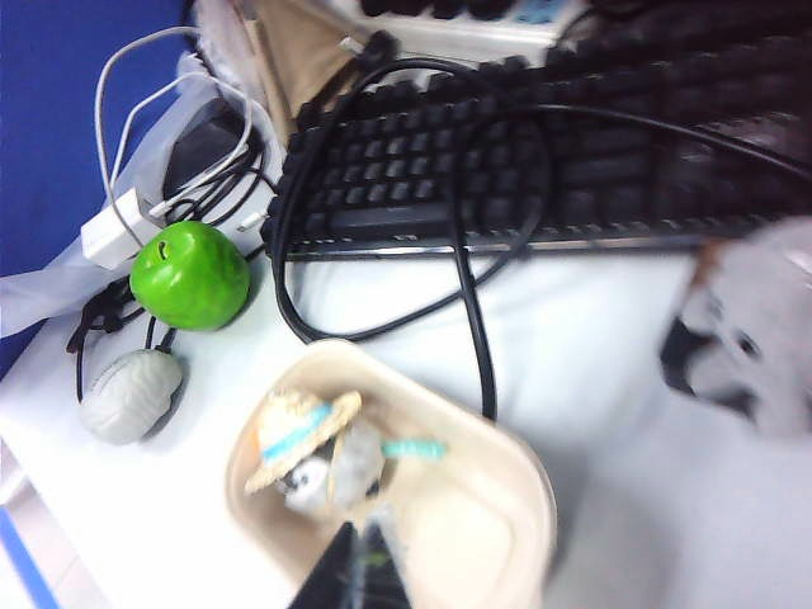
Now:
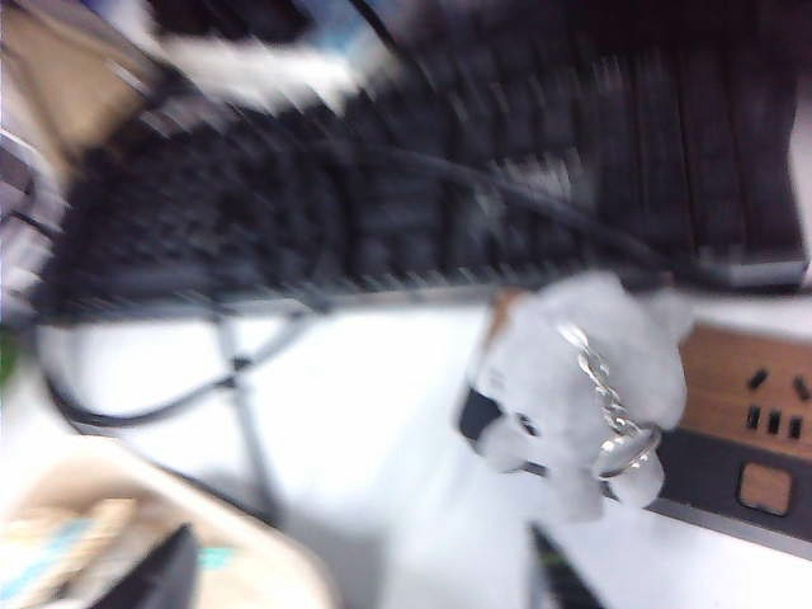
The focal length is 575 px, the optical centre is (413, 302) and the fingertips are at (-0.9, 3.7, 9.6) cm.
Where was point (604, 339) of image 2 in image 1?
out of view
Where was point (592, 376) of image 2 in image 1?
out of view
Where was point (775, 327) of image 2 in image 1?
out of view
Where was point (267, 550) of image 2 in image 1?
[487, 435]
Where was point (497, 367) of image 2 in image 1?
[718, 295]
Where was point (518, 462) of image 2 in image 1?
[727, 386]
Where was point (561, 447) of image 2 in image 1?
[785, 367]
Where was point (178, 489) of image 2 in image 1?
[409, 383]
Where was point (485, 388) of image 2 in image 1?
[696, 319]
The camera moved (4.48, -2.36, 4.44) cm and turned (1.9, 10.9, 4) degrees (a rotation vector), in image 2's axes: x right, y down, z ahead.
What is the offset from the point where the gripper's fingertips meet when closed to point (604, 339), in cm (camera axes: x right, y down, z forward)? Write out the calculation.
In image 1: out of view, so can't triangulate
Depth ≈ 17.6 cm
Right of the camera = (x - centre x) × depth / focal length = (604 - 413) × 17.6 / 575 = 5.8 cm
Down from the camera = (y - centre y) × depth / focal length = (339 - 302) × 17.6 / 575 = 1.1 cm
Offset = (right, down, depth) - fingertips = (5.8, 1.1, 17.6) - (-0.9, 3.7, 9.6) = (6.7, -2.6, 8.0) cm
Between the fingers? no
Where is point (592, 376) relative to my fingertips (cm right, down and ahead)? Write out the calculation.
In image 1: out of view, so can't triangulate
Depth ≈ 17.2 cm
Right of the camera = (x - centre x) × depth / focal length = (592 - 413) × 17.2 / 575 = 5.4 cm
Down from the camera = (y - centre y) × depth / focal length = (376 - 302) × 17.2 / 575 = 2.2 cm
Offset = (right, down, depth) - fingertips = (5.4, 2.2, 17.2) - (-0.9, 3.7, 9.6) = (6.3, -1.5, 7.6) cm
Between the fingers? no
